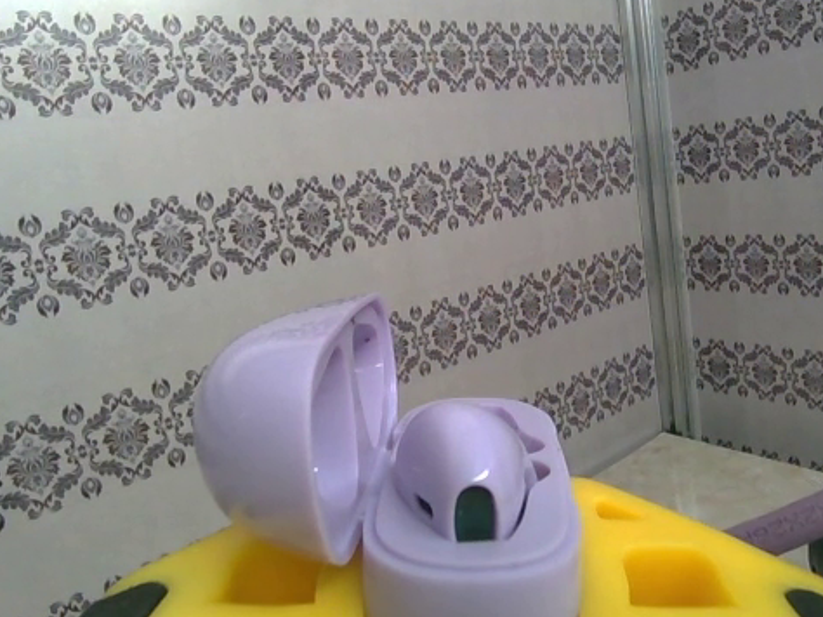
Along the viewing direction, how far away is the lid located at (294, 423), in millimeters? 59mm
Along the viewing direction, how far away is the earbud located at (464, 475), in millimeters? 61mm
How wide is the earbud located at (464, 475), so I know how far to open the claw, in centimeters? 1.3cm
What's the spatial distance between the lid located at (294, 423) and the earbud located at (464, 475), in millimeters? 16mm
